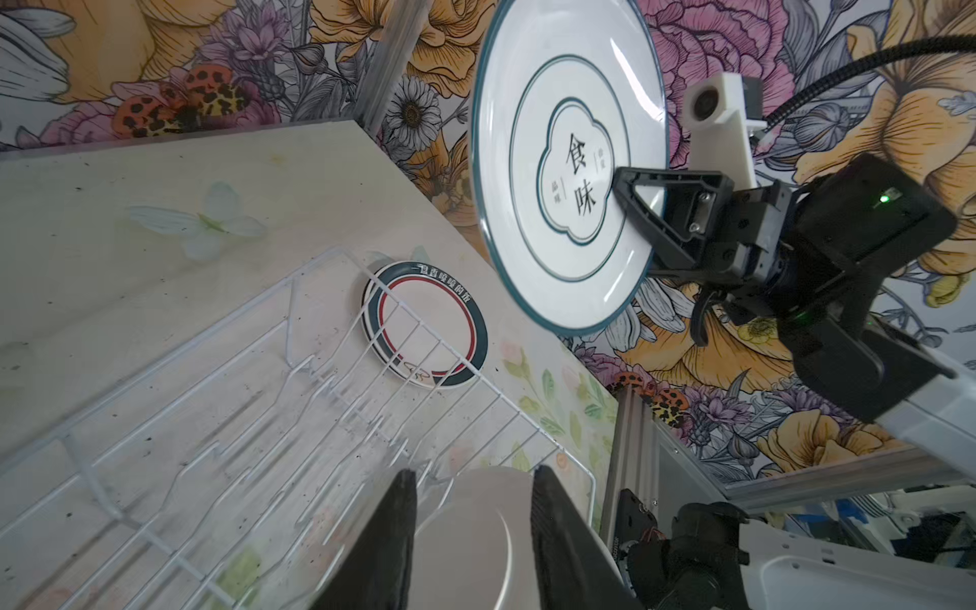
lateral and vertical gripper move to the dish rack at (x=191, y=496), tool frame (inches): 8.3 to the left, 6.1 down
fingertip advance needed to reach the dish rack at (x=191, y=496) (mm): 107
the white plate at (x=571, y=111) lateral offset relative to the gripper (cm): 5.6 to the right
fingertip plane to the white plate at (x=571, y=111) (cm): 15.2
